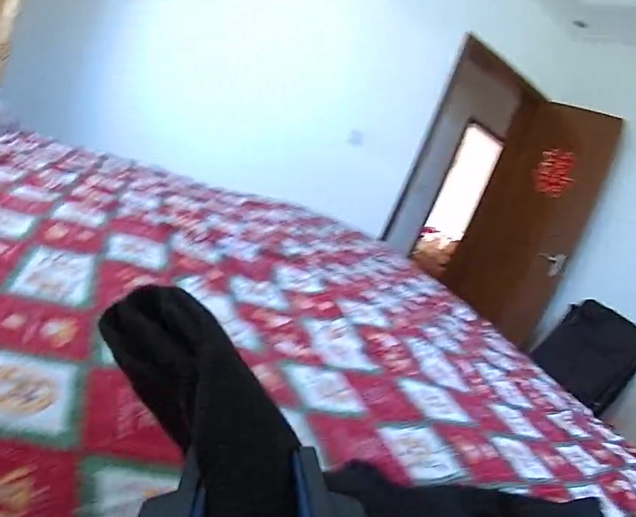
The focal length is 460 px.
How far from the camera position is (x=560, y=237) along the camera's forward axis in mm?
2622

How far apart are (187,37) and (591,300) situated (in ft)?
8.841

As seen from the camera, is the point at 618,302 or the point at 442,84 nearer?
the point at 618,302

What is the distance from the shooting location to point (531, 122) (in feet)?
9.977

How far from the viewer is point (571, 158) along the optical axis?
2676 millimetres

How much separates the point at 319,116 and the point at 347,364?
2.202m

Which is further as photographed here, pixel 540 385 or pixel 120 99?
pixel 120 99

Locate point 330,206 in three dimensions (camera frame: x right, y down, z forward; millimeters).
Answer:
(81, -314, 2737)

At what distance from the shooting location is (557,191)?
2.717 m

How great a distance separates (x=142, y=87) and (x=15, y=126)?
1037mm

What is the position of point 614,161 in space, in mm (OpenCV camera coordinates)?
(1936, -719, 2466)

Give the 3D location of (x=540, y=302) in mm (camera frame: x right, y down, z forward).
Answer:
(1415, 216, 2631)

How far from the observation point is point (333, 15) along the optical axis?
7.707ft

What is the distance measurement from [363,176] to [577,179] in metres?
1.425

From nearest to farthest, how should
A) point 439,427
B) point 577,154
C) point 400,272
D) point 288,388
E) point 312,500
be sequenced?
point 312,500 → point 288,388 → point 439,427 → point 400,272 → point 577,154

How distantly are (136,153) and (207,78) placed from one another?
0.548 metres

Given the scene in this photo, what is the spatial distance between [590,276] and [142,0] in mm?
2946

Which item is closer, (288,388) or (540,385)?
(288,388)

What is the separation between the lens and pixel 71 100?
1996mm

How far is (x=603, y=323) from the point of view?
2249 millimetres

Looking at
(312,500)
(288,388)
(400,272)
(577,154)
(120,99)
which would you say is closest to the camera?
(312,500)

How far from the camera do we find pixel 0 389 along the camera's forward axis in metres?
0.228

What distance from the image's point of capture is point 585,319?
2.357 metres
